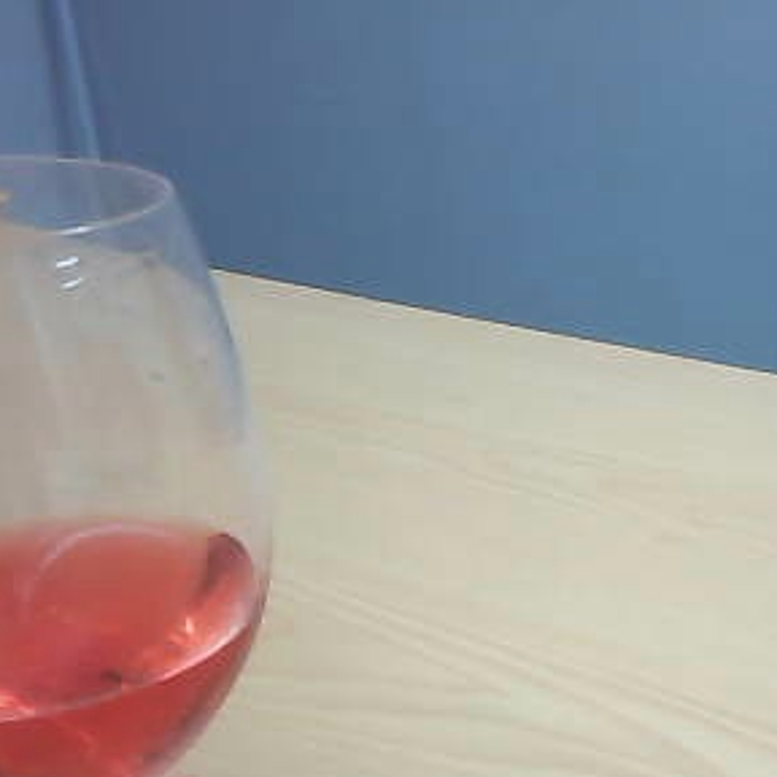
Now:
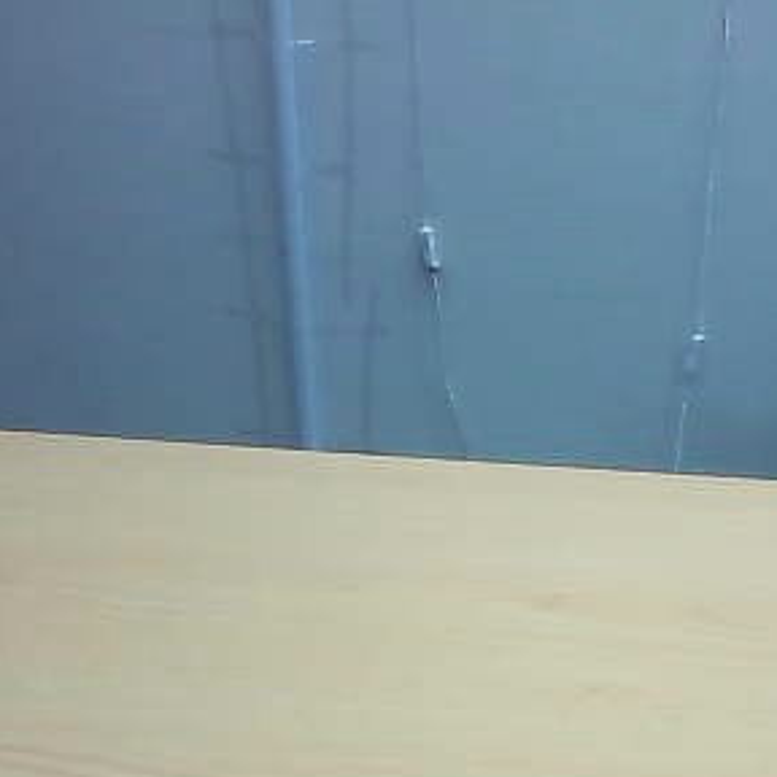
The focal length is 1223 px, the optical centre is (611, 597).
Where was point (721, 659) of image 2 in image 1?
out of view
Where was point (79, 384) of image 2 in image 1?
[645, 291]
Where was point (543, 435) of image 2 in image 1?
out of view
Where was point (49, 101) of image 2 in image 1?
[667, 7]
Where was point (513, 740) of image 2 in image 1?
out of view
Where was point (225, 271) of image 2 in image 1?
out of view
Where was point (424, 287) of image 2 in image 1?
out of view
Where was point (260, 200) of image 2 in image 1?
out of view
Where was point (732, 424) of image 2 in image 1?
out of view
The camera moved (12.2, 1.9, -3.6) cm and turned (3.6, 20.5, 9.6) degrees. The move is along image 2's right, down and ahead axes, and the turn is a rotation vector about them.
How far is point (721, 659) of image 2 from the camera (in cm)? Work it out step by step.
Match in image 1: out of view, so can't triangulate
Depth: about 53.5 cm
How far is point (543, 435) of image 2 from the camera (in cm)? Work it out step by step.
Match in image 1: out of view, so can't triangulate
Depth: about 206.0 cm
